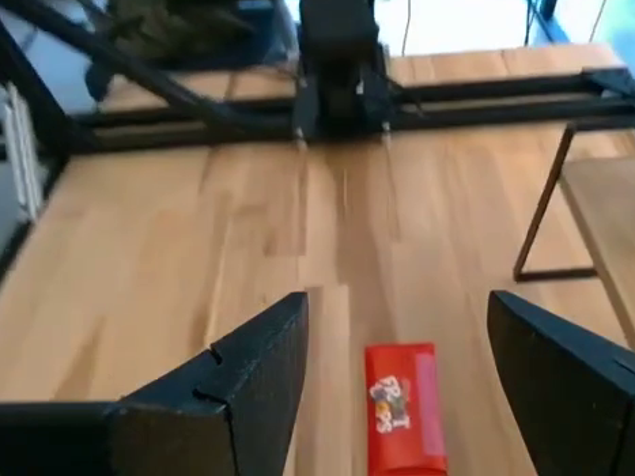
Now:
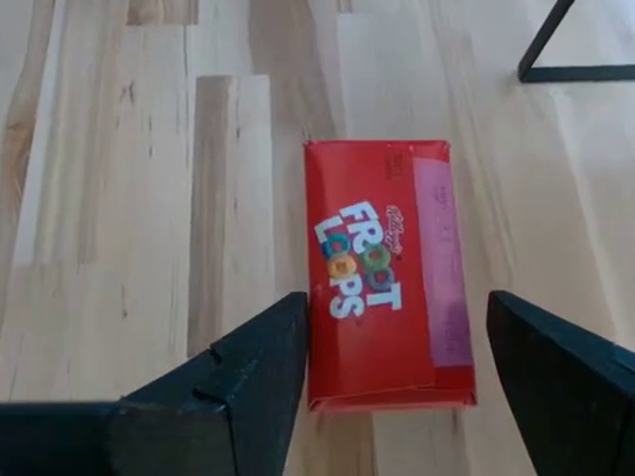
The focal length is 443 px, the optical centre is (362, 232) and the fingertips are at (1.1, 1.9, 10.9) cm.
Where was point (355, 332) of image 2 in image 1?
[388, 439]
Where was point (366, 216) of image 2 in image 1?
[392, 383]
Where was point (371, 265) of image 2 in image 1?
[395, 407]
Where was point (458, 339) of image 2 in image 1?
[436, 442]
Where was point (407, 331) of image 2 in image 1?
[412, 438]
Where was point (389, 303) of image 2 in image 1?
[403, 425]
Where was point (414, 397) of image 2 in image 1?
[415, 472]
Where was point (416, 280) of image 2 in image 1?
[416, 415]
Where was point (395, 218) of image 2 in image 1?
[406, 384]
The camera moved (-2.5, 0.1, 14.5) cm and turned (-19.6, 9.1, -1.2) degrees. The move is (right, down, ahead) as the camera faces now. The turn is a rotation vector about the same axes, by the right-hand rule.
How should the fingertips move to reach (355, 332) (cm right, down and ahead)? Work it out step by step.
Same point in image 1: (388, 439)
Lens distortion: too large to triangulate
Depth by eye ≈ 10.3 cm
Right of the camera = (x - centre x) · depth / focal length = (355 - 362) · 10.3 / 443 = -0.2 cm
Down from the camera = (y - centre y) · depth / focal length = (332 - 232) · 10.3 / 443 = 2.3 cm
Offset = (right, down, depth) - fingertips = (-0.2, 2.3, 10.3) - (1.1, 1.9, 10.9) = (-1.3, 0.4, -0.6) cm
Would the fingertips close on that exact spot? yes
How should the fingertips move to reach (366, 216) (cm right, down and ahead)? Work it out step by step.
Same point in image 1: (392, 383)
Lens distortion: small
Corrected for the turn = (392, 383) rotated by (19.6, -9.1, 1.2) degrees = (320, 226)
Parallax in x = 320 - 366 = -46 px
Pixels from centre = 320 - 362 = -42 px
Depth = (focal length · move right - pixels from centre · move ahead) / parallax = (443 · (-2.5) - (-42) · 14.5) / (-46) = (-1107.5 - (-609)) / (-46) = -498.5 / (-46) = 10.8 cm
Right of the camera = (x - centre x) · depth / focal length = (366 - 362) · 10.8 / 443 = 0.1 cm
Down from the camera = (y - centre y) · depth / focal length = (216 - 232) · 10.8 / 443 = -0.4 cm
Offset = (right, down, depth) - fingertips = (0.1, -0.4, 10.8) - (1.1, 1.9, 10.9) = (-1.0, -2.3, -0.1) cm
Would the fingertips close on that exact spot? no
